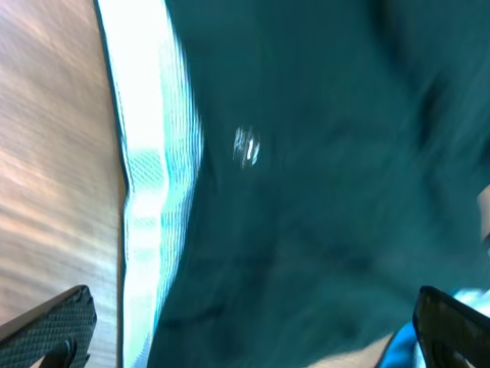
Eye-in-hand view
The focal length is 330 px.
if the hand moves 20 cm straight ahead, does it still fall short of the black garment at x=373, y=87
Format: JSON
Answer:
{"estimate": false}
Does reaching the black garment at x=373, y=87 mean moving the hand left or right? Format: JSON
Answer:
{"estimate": "right"}
